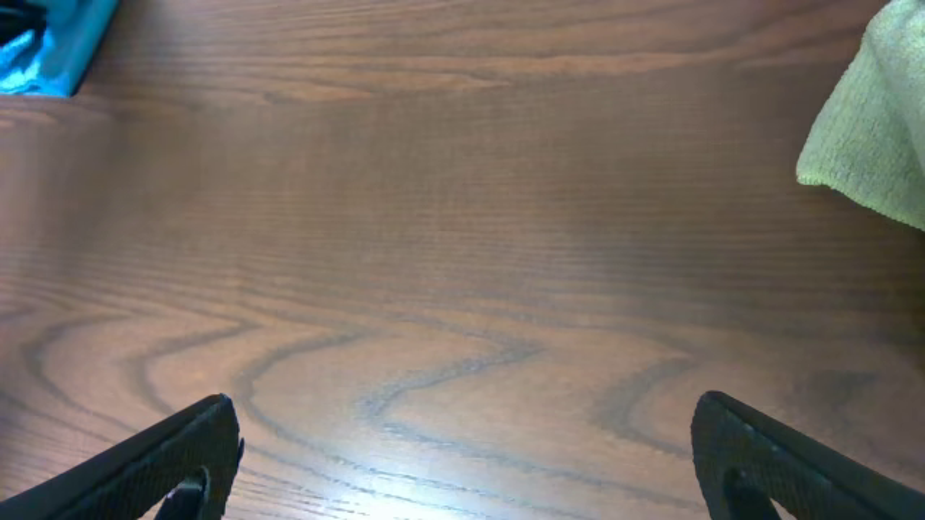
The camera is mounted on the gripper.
From the current fingertip position, the green cloth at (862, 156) is reached by moving 206 millimeters right, 20 millimeters up and 168 millimeters forward.
